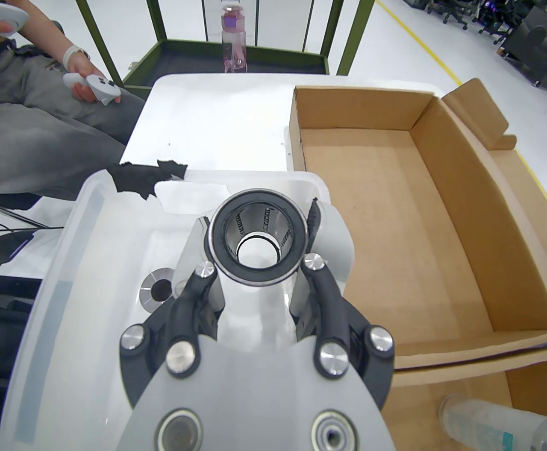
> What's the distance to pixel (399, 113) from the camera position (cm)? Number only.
30.5
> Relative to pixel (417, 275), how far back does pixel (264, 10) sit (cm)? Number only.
114.1
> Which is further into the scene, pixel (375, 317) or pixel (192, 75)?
pixel (192, 75)
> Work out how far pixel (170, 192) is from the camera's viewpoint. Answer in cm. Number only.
18.7
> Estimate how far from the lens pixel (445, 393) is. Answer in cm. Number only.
17.4
